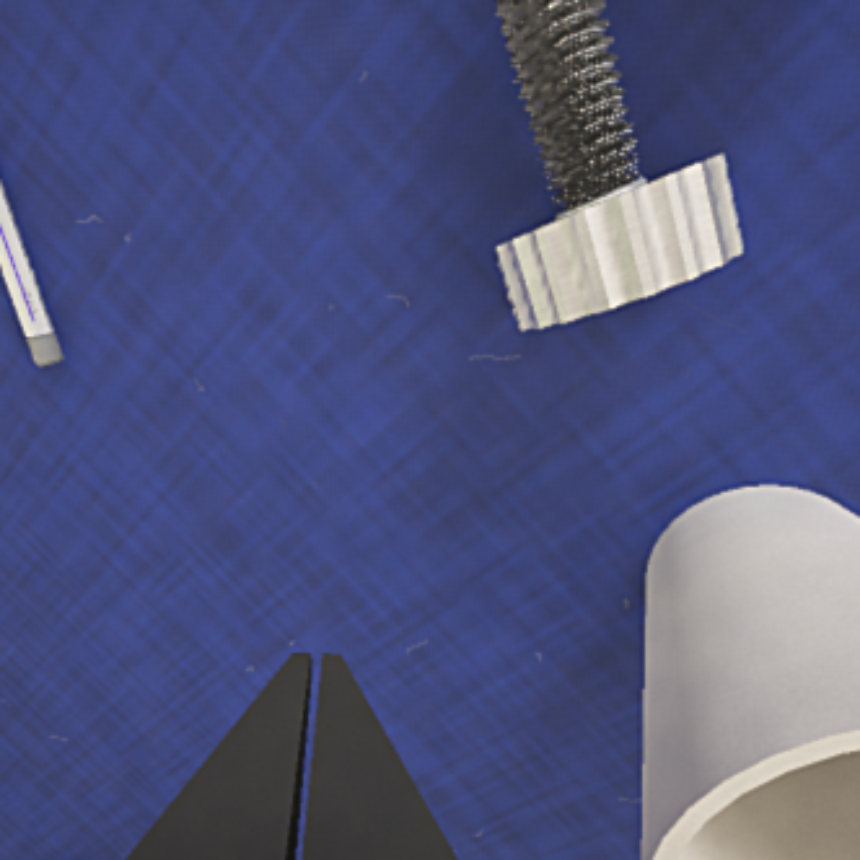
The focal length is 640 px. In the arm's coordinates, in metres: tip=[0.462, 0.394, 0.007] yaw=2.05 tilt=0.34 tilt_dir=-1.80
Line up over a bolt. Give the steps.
Bolt: at (589, 167)
Spot straight below the gripper: (408, 499)
Gap right in the picture ~ 0.041 m
Gap up in the picture ~ 0.092 m
Picture right, in the arm's axes = (cos(yaw), sin(yaw)) = (cos(2.05), sin(2.05)) = (-0.461, 0.887)
Picture up, in the arm's axes = (-sin(yaw), cos(yaw)) = (-0.887, -0.461)
Move = gap right * picture right + gap up * picture up = 0.041 * (-0.461, 0.887) + 0.092 * (-0.887, -0.461) = (-0.101, -0.006) m
Goal = tip + move = (0.462, 0.394) + (-0.101, -0.006) = (0.361, 0.388) m
Length of the move = sqrt((-0.101)**2 + (-0.006)**2) = 0.101 m
Lined up before moving (within 0.02 m)? 0.101 >= 0.02, so no
